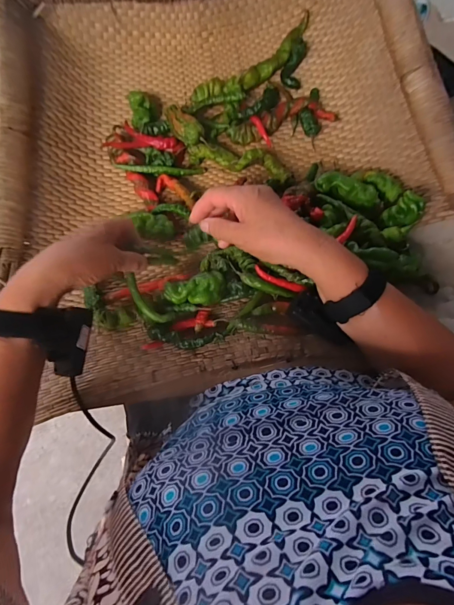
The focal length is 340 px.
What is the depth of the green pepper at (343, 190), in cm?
46.9
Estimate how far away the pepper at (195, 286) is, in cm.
41.1
